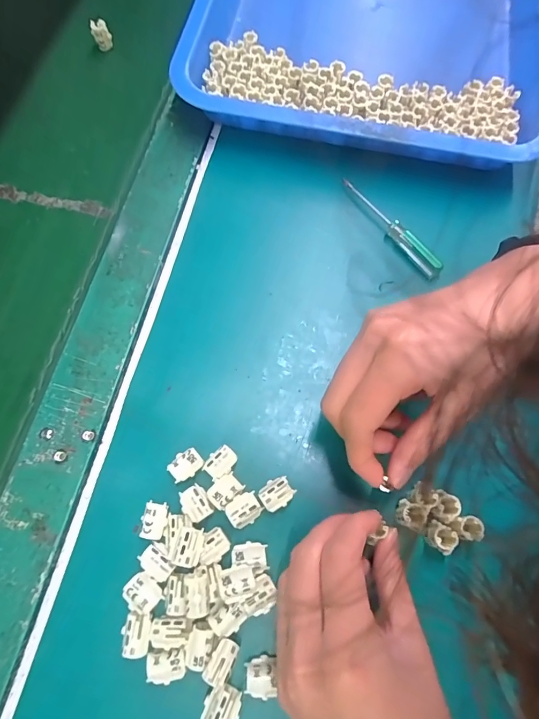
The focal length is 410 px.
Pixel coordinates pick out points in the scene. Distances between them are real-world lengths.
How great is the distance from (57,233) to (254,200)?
17.9 centimetres

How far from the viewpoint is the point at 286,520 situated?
271 millimetres

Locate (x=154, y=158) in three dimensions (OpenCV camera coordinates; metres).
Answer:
(-0.104, -0.180, 0.377)

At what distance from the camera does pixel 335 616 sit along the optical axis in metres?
0.190

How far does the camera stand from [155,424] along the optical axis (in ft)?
0.965

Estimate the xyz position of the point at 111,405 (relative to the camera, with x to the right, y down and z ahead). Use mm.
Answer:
(-115, 34, 297)

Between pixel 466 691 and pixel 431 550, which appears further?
pixel 431 550

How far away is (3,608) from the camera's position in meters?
0.245

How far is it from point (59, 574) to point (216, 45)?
0.457 m

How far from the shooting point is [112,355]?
1.009ft

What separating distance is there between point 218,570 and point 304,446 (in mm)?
97

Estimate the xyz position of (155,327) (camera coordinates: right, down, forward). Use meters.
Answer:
(-0.089, -0.024, 0.319)

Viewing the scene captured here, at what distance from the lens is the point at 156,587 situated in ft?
0.803

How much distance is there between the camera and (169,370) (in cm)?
30.8

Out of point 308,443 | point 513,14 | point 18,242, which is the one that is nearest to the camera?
point 308,443

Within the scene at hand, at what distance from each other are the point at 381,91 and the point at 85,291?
0.313 meters

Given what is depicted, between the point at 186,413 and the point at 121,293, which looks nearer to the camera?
the point at 186,413

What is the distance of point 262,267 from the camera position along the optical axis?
349 millimetres

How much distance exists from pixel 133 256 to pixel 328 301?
0.164 m

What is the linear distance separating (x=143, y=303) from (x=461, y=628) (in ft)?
1.003

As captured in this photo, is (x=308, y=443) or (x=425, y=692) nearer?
(x=425, y=692)

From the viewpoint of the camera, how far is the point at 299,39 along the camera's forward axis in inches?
25.66

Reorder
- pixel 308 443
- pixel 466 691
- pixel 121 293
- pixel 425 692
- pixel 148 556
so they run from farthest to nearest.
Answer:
pixel 121 293 > pixel 308 443 > pixel 148 556 > pixel 466 691 > pixel 425 692
